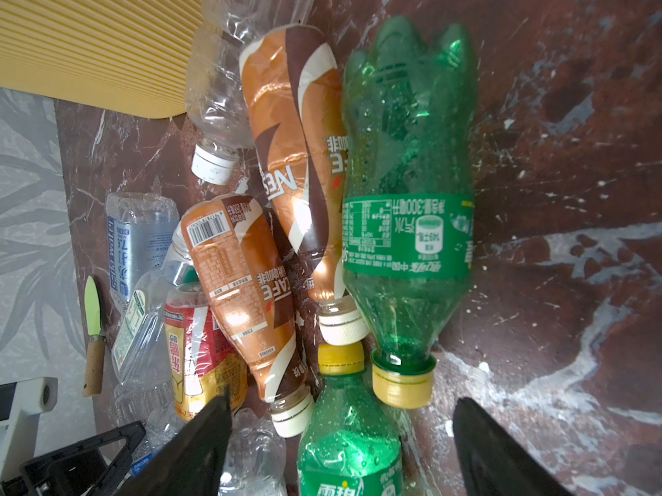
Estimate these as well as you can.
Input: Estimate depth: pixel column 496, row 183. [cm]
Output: 14.2 cm
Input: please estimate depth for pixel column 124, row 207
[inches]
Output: 11.0 in
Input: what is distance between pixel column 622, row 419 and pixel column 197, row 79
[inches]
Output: 11.2 in
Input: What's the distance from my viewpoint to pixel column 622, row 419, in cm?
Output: 11.8 cm
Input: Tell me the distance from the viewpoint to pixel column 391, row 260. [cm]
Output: 11.4 cm
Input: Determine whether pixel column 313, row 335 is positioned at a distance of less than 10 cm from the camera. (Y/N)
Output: N
